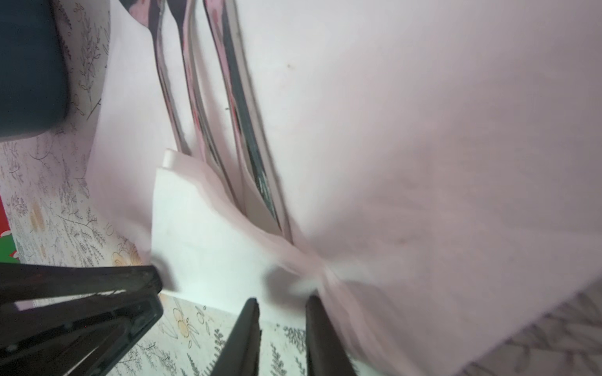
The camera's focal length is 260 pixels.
Prompt: Give the depth of the surface at (x=180, y=14) relative to the camera. A rough figure will do.
Response: 10cm

Prompt: Give the depth of the surface at (x=397, y=86) relative to the camera. A rough figure will do.
Response: 7cm

Prompt: Give the depth of the surface at (x=459, y=150) relative to the camera. A rough figure will do.
Response: 6cm

Prompt: Give the depth of the surface at (x=448, y=292) relative to the camera. A rough figure will do.
Response: 7cm

Prompt: Give the depth of the surface at (x=448, y=112) relative to the camera. A rough figure will do.
Response: 6cm

Prompt: Give the depth of the surface at (x=367, y=50) relative to the camera. A rough figure will do.
Response: 7cm

Prompt: Based on this photo, what's the distance between the surface at (x=448, y=112) and the surface at (x=459, y=150)? A rough figure will do.
Response: 1cm

